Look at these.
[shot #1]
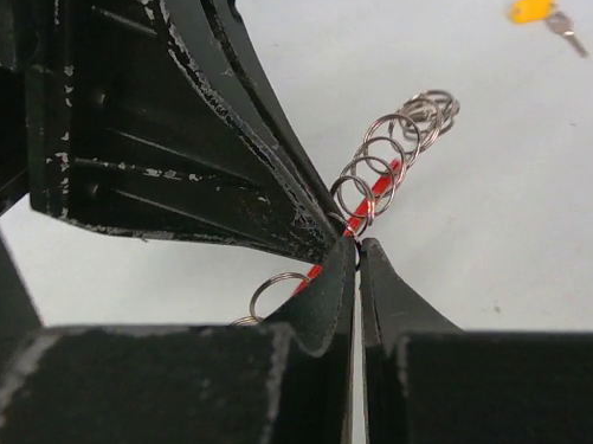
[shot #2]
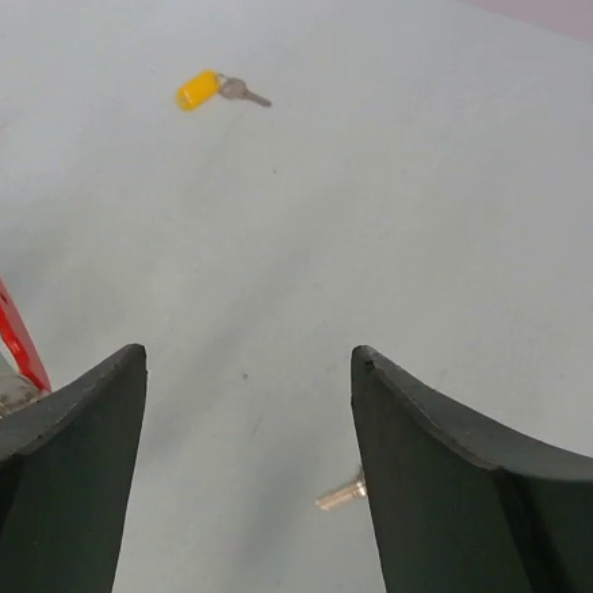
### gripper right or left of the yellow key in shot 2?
right

